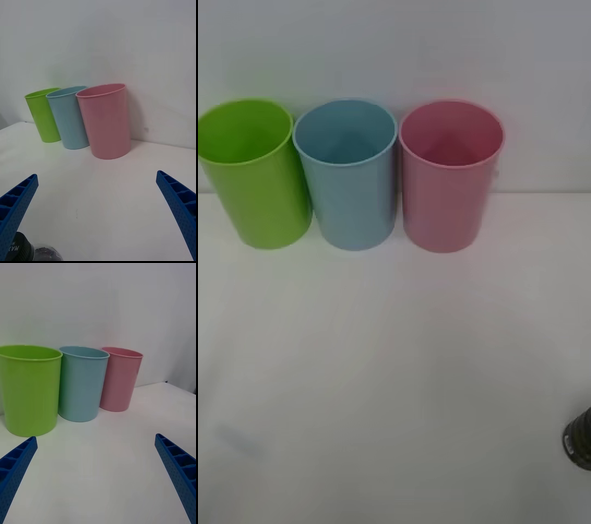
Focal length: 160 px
- Estimate the camera's range to the spot at pixel (102,217). [cm] A rough figure will do.
= 35
- From this vantage point, how far off is the spot at pixel (137,6) (cm)? A rough figure will do.
= 43
- What is the depth value of the spot at pixel (184,197) (cm)? A rough figure will do.
= 11
- So how far is the spot at pixel (73,192) from the spot at pixel (102,217) (cm)? A rough figure will do.
= 12
- What is the direct line distance between the spot at pixel (184,197) and the spot at pixel (145,247) (cm)? A rough figure will do.
= 24
- How far from the camera would you say the spot at pixel (73,192) is (cm)? A rough figure will do.
= 44
- Tell me the depth offset from the spot at pixel (145,247) to the spot at pixel (139,203). [cm] A rough figure will do.
= 9
- I want to know how far the spot at pixel (36,163) is from the spot at pixel (139,203). [cm] A rough figure will do.
= 40
